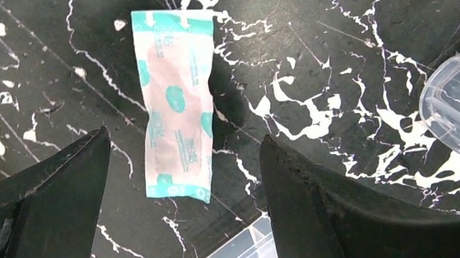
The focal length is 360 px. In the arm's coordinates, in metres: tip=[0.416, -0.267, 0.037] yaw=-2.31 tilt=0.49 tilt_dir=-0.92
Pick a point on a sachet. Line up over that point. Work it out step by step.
Sachet: pixel (175, 112)
Spot straight below the gripper: (180, 129)
Offset right in the picture: about -0.002 m
Offset up in the picture: about 0.008 m
Picture right, in the arm's axes = (cos(yaw), sin(yaw)) = (cos(-2.31), sin(-2.31)) = (-0.674, -0.739)
Picture up, in the arm's axes = (-sin(yaw), cos(yaw)) = (0.739, -0.674)
Move = offset right * picture right + offset up * picture up = -0.002 * (-0.674, -0.739) + 0.008 * (0.739, -0.674) = (0.007, -0.004) m
Goal = tip + move = (0.416, -0.267) + (0.007, -0.004) = (0.423, -0.271) m
Distance to move = sqrt(0.007^2 + (-0.004)^2) = 0.008 m
Lined up before moving (within 0.02 m)? 0.008 < 0.02, so yes
